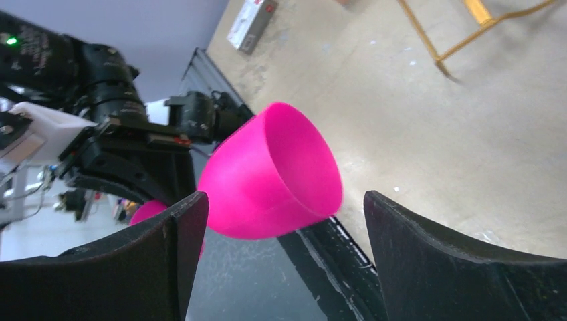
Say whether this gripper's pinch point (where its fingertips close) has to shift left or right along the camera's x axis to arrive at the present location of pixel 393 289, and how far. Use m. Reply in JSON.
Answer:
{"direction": "right", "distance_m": 0.041}

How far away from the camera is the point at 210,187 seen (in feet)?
0.609

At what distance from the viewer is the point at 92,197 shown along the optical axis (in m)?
1.439

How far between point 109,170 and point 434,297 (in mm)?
252

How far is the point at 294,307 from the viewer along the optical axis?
472mm

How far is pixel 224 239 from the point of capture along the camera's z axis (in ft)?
2.013

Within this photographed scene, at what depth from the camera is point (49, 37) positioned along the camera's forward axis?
0.244 metres

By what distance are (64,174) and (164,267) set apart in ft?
0.683

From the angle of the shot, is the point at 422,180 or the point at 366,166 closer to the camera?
the point at 422,180

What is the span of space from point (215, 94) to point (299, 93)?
246 mm

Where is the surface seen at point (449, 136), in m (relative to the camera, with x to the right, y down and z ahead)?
(0.189, -0.034, 0.340)

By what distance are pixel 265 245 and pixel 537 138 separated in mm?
415

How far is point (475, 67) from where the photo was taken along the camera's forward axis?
32.6cm

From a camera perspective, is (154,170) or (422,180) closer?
(154,170)

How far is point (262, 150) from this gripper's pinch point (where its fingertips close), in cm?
2.8

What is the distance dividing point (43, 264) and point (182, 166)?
0.262 m

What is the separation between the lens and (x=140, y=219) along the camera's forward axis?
0.255 meters

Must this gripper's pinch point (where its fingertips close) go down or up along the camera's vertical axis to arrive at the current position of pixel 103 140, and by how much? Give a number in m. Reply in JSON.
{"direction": "up", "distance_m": 0.035}

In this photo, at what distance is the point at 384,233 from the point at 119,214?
50.51 inches

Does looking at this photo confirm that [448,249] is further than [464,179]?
No

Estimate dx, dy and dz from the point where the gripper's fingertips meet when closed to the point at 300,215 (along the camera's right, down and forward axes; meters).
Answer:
(0.008, 0.014, 0.018)

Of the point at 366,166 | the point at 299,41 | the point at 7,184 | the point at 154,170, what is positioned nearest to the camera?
the point at 154,170

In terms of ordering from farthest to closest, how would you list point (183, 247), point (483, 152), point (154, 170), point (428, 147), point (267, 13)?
point (267, 13) → point (428, 147) → point (483, 152) → point (154, 170) → point (183, 247)

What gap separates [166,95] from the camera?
2.610 ft

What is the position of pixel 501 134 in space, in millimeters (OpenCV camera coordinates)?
(227, -33, 306)

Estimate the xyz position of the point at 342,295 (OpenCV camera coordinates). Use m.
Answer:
(0.076, 0.186, 0.414)

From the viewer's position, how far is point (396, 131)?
384 millimetres
